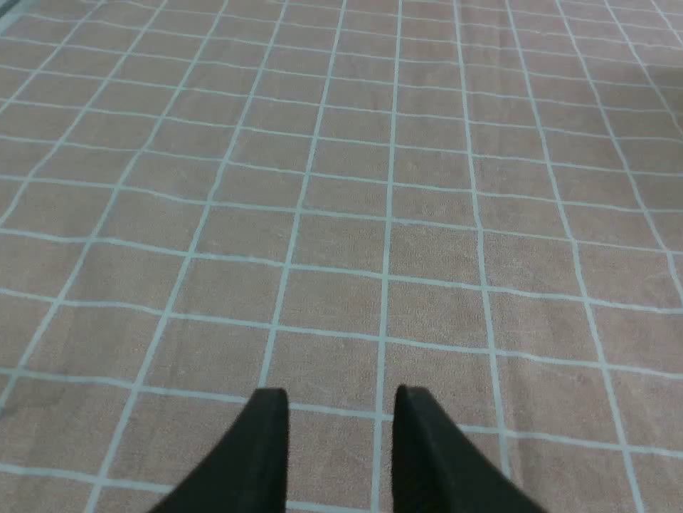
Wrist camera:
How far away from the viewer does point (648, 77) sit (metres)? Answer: Approximately 0.501m
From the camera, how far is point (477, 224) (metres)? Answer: Approximately 0.349m
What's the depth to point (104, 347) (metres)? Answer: Approximately 0.266m
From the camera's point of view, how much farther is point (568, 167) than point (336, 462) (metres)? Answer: Approximately 0.161m
